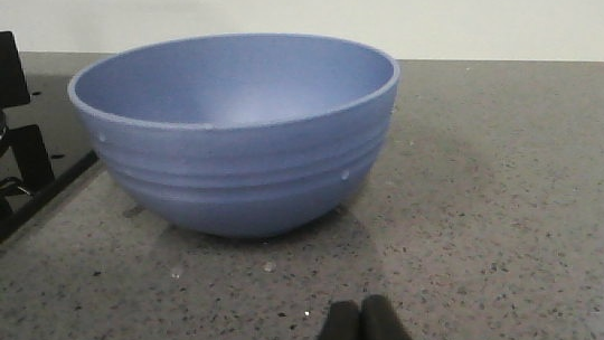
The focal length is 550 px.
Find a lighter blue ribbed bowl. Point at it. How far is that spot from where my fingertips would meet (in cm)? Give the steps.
Where the fingertips would meet: at (365, 339), depth ≈ 11.7 cm
Lighter blue ribbed bowl: at (242, 135), depth ≈ 19.8 cm
Ahead = object depth − fingertip depth = 19.8 − 11.7 = 8.1 cm
Right of the fingertips ≈ -4.4 cm
Down from the fingertips ≈ -5.2 cm
Total distance = √(ahead² + right² + down²) = √(8.1² + (-4.4)² + (-5.2)²) = 10.6 cm
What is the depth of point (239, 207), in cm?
22.0
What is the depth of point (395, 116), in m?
0.415
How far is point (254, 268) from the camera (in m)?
0.245
